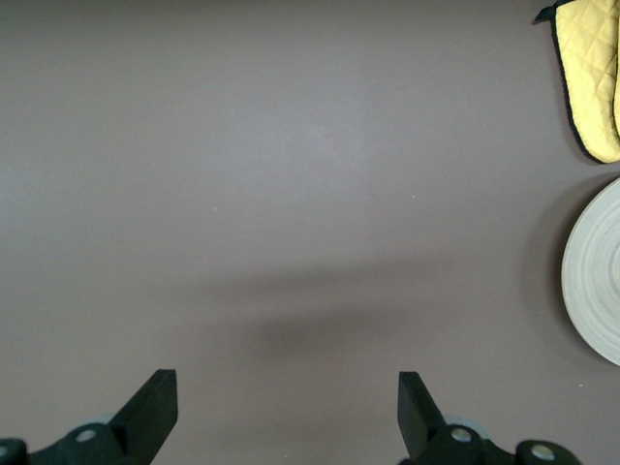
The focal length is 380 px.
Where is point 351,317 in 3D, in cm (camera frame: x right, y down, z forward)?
(5.5, 11.6, 54.3)

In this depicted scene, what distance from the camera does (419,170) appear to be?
0.526 metres

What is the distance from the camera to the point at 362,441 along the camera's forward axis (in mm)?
562

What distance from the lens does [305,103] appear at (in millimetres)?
516

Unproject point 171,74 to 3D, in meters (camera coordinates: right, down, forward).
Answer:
(-0.193, -0.223, 0.510)

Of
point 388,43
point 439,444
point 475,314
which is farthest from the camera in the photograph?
point 475,314

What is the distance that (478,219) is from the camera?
0.534 meters

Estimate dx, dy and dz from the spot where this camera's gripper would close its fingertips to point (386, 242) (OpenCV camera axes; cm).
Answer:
(11.4, -5.4, 37.0)

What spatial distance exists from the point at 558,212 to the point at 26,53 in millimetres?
771

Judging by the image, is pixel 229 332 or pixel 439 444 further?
pixel 229 332

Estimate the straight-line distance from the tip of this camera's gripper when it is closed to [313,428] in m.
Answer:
0.455

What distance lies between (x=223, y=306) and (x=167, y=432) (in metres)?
0.409

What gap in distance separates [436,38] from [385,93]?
4.01 inches

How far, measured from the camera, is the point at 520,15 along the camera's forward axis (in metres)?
0.508

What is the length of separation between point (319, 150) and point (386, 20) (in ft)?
0.646

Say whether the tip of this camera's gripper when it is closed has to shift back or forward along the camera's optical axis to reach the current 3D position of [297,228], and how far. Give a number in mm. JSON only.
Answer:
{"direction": "forward", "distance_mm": 364}

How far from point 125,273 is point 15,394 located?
24.9 cm

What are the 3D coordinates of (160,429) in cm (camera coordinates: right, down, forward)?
(-5.5, 7.0, 13.5)

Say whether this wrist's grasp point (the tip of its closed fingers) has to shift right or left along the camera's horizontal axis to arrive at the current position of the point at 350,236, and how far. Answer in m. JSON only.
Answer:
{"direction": "right", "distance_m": 0.063}

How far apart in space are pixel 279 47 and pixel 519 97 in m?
0.340

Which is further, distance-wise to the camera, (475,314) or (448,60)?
(475,314)

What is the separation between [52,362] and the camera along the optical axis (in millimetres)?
547

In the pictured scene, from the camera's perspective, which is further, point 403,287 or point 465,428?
point 403,287

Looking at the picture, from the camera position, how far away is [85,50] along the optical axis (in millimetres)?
506

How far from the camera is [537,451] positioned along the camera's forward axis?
95mm

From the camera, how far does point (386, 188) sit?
52.8cm

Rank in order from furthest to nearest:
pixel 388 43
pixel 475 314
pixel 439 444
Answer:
pixel 475 314 > pixel 388 43 > pixel 439 444
